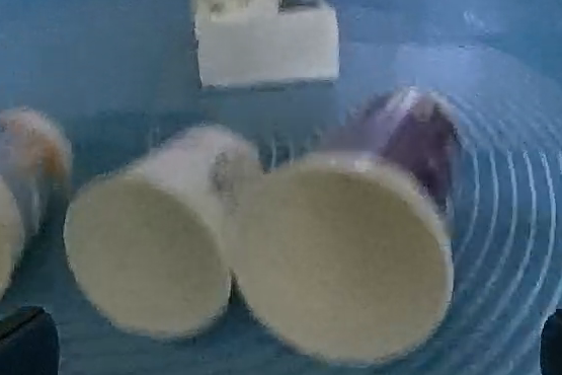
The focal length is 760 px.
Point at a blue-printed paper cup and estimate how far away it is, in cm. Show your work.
Location: (343, 253)
Edges: (237, 218), (448, 229)
Size in the image = √((448 - 237)² + (229 - 218)²) = 211 px
Physical size ≈ 7.5 cm
Depth = focal length × physical size / size in the image = 760 × 7.5 / 211 = 27.0 cm
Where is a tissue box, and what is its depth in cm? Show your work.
Location: (293, 44)
Edges: (198, 53), (338, 41)
Size in the image = √((338 - 198)² + (53 - 41)²) = 141 px
Physical size ≈ 9.0 cm
Depth = focal length × physical size / size in the image = 760 × 9.0 / 141 = 48.5 cm
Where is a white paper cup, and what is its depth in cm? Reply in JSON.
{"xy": [147, 231], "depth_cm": 27.9}
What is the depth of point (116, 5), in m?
0.64
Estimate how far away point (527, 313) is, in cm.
30.2
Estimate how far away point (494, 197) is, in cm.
37.9
